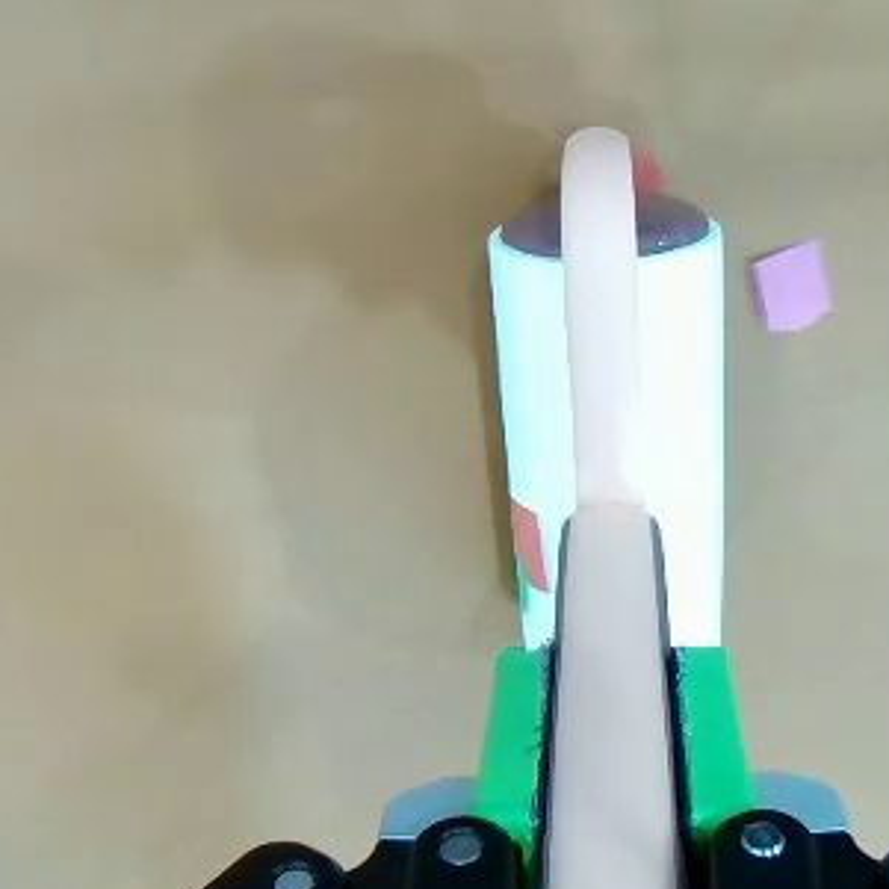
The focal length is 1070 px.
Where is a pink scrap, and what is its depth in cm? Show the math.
Location: (795, 282)
Edge pixels: (785, 249), (798, 328)
Apparent size = √((798 − 785)² + (328 − 249)²) = 80 px
Actual size ≈ 2.0 cm
Depth = focal length × actual size / apparent size = 1070 × 2.0 / 80 = 26.8 cm
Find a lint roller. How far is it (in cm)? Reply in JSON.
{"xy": [677, 397], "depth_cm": 19.1}
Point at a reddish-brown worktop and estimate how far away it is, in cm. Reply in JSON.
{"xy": [104, 444], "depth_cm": 20.5}
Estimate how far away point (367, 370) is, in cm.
22.4
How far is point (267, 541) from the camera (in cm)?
22.7
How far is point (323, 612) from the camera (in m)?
0.238
